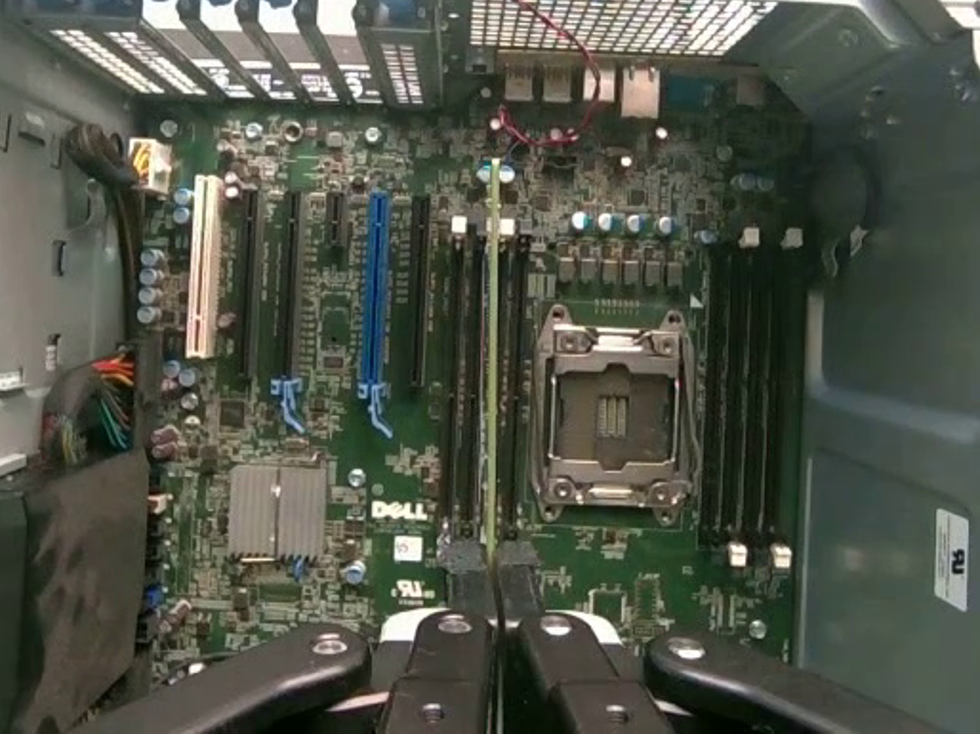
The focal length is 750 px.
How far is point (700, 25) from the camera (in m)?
0.293
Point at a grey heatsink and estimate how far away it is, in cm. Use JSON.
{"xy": [277, 509], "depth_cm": 35.3}
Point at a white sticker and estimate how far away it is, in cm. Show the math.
Pixel: (954, 559)
Opposite edges: (950, 605), (952, 511)
Span in pixels = sqrt((952 - 950)^2 + (605 - 511)^2) = 94 px
Physical span ≈ 3.1 cm
Depth = focal length * physical span / span in pixels = 750 * 3.1 / 94 = 24.7 cm
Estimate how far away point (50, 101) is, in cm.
29.3
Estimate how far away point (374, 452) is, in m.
0.361
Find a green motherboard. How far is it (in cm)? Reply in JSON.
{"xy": [346, 466], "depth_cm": 36.1}
